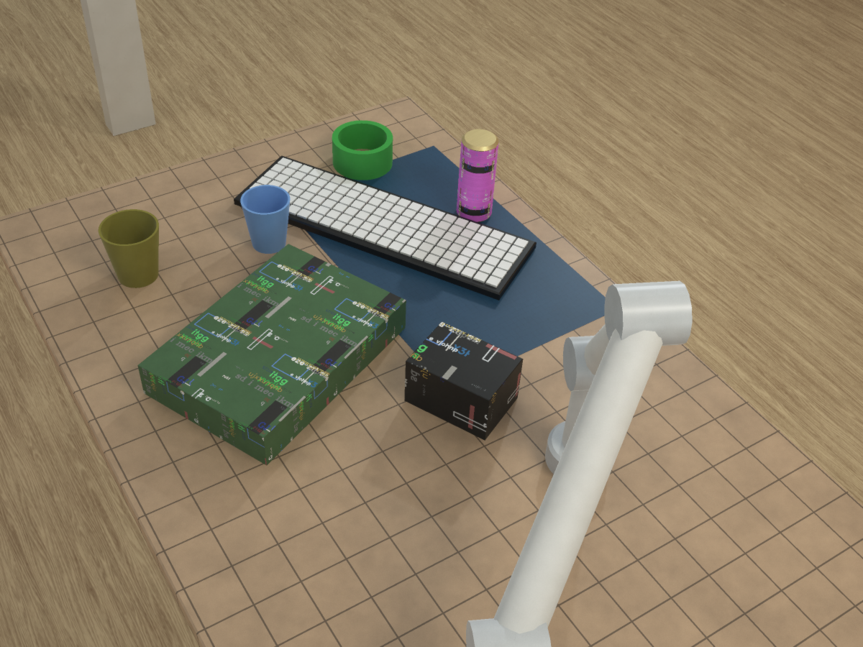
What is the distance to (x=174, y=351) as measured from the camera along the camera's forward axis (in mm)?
1259

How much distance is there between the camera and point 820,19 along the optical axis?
12.921 ft

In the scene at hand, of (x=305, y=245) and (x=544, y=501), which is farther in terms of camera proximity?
(x=305, y=245)

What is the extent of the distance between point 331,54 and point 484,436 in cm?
262.2

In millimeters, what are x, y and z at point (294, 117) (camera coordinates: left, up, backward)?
(434, 653, -3303)

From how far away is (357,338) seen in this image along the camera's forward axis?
1.289 m

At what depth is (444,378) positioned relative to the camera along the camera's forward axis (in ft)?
3.993

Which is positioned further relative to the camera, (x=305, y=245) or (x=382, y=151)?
(x=382, y=151)

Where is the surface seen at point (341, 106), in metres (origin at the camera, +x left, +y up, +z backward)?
(0.289, 0.702, -3.363)

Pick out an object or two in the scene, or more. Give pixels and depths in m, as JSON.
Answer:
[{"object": "box", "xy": [462, 379], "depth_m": 1.216}]

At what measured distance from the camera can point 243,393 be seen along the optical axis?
3.984ft

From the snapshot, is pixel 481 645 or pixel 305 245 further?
pixel 305 245

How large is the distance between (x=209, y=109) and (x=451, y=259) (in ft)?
6.838

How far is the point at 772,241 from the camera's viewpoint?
2.941 metres

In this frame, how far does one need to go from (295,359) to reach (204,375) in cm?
10.9

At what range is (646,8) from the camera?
394.4cm

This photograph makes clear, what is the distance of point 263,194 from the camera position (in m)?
1.471

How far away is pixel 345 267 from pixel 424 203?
190mm
